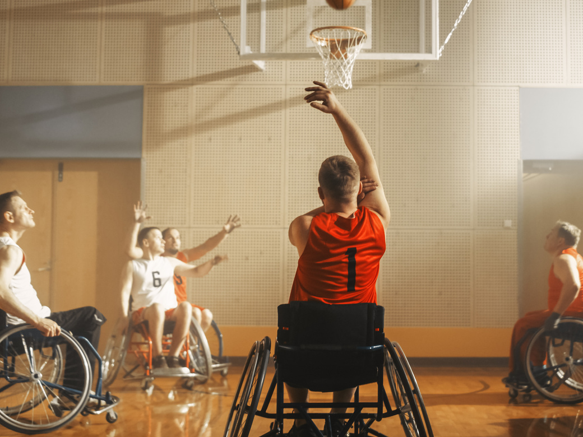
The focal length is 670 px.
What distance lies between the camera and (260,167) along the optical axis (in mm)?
5899

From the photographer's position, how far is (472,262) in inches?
224

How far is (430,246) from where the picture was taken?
18.8 feet

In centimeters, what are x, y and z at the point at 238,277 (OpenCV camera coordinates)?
(-45, 50, 585)

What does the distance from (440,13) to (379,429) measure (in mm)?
3901

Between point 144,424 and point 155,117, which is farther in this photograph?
point 155,117

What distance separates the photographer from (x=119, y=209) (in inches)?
244

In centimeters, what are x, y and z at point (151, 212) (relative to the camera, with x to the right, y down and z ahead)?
(-119, -5, 594)

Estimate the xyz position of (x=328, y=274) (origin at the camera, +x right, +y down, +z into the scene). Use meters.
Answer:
(0.13, 0.20, 2.34)

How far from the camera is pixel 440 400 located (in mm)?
4142

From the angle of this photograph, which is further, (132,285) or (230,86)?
(230,86)

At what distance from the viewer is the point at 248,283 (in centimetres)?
584

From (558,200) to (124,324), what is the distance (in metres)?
3.92

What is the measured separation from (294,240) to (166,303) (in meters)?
2.34

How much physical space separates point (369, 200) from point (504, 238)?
358cm

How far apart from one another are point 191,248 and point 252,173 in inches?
32.5

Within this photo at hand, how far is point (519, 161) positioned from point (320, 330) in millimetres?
4036

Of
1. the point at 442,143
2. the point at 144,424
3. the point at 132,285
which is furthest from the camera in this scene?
the point at 442,143

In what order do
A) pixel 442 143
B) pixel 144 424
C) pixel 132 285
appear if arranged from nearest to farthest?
pixel 144 424
pixel 132 285
pixel 442 143

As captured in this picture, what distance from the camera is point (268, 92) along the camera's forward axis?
19.5 feet

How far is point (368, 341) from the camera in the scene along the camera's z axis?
228cm

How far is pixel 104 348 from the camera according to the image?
21.5ft
